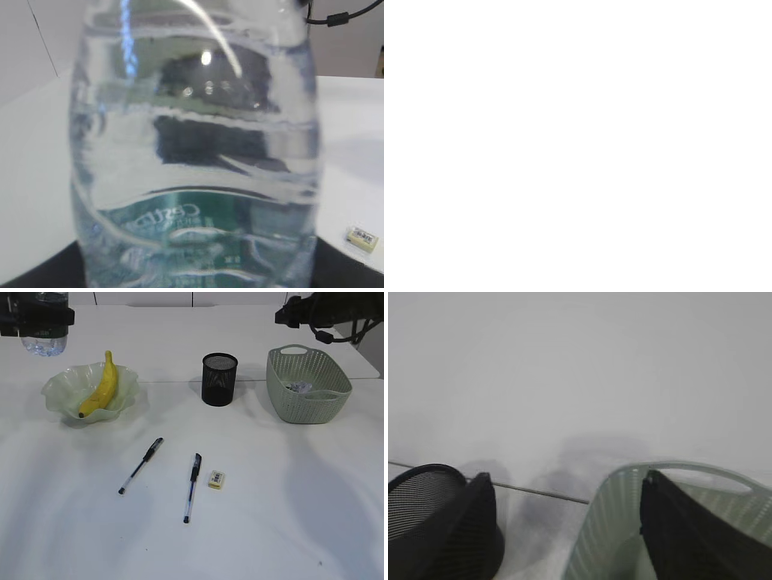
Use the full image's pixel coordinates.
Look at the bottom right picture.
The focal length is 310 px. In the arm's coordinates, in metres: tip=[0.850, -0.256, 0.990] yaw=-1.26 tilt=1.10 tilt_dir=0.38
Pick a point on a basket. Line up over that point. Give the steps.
Basket: pixel (618, 510)
Where the gripper would land: (590, 570)
Gap right in the picture ≈ 0.028 m
Gap up in the picture ≈ 0.048 m
Picture right, in the arm's axes = (cos(yaw), sin(yaw)) = (cos(-1.26), sin(-1.26)) = (0.306, -0.952)
Picture up, in the arm's axes = (-sin(yaw), cos(yaw)) = (0.952, 0.306)
Move = gap right · picture right + gap up · picture up = 0.028 · (0.306, -0.952) + 0.048 · (0.952, 0.306) = (0.054, -0.012) m
New position = tip + move = (0.850, -0.256) + (0.054, -0.012) = (0.904, -0.268) m
Distance to move = √(0.054² + (-0.012)²) = 0.055 m
Lined up before the move (within 0.02 m)? 0.055 ≥ 0.02, so no
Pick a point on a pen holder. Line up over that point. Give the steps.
Pen holder: pixel (408, 510)
Where the gripper would land: (590, 570)
Gap right in the picture ≈ -0.156 m
Gap up in the picture ≈ 0.053 m
Picture right, in the arm's axes = (cos(yaw), sin(yaw)) = (cos(-1.26), sin(-1.26)) = (0.306, -0.952)
Picture up, in the arm's axes = (-sin(yaw), cos(yaw)) = (0.952, 0.306)
Move = gap right · picture right + gap up · picture up = -0.156 · (0.306, -0.952) + 0.053 · (0.952, 0.306) = (0.003, 0.165) m
New position = tip + move = (0.850, -0.256) + (0.003, 0.165) = (0.853, -0.091) m
Distance to move = √(0.003² + 0.165²) = 0.165 m
Lined up before the move (within 0.02 m)? 0.165 ≥ 0.02, so no
